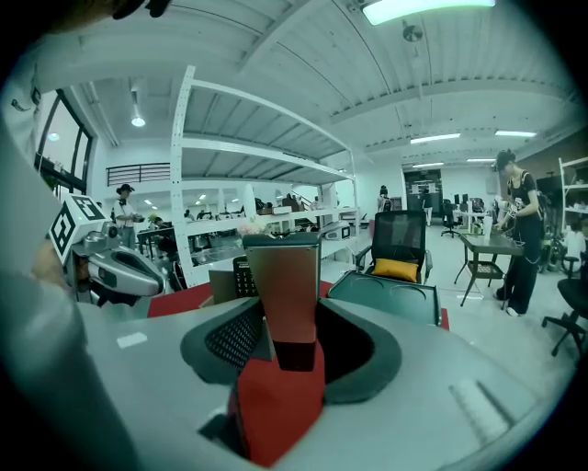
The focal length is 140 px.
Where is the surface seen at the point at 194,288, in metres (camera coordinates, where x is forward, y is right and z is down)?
(0.513, -0.425, 0.250)

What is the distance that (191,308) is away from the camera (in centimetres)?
37.5

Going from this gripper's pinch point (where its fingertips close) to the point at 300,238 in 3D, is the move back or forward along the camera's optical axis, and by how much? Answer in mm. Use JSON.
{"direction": "back", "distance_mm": 24}

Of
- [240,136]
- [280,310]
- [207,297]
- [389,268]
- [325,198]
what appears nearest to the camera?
[280,310]

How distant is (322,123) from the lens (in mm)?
2226

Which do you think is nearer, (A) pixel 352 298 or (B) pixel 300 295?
(B) pixel 300 295

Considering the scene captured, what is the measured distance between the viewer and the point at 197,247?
141.23 inches

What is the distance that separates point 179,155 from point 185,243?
16.24 inches

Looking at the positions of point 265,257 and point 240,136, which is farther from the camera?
point 240,136

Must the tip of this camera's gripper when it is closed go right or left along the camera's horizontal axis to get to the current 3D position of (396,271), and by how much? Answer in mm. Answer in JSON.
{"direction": "right", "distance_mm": 831}

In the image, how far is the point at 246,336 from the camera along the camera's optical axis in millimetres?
73

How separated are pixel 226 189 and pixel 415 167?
7.053 metres

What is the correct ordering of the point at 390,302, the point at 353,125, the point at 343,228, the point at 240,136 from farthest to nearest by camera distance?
the point at 353,125, the point at 343,228, the point at 240,136, the point at 390,302

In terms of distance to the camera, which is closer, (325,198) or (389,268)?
(389,268)

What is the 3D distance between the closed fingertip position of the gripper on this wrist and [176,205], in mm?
665

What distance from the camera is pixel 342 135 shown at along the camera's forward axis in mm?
2718

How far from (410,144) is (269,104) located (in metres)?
4.173

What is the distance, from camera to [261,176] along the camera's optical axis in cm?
139.8

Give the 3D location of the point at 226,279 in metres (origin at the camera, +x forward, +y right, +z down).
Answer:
(0.282, -0.143, 0.105)

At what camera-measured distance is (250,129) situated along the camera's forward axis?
1.108 meters

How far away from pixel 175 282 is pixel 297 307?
4.708 feet

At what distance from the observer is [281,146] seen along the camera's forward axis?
1563 mm

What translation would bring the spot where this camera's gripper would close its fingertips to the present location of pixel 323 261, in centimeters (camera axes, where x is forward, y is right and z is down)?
(216.9, 55.1, 45.8)

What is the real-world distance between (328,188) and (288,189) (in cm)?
245.0

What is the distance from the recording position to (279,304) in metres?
0.094

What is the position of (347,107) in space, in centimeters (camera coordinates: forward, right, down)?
(193.9, 102.7, -226.3)

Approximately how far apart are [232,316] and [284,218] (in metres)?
0.869
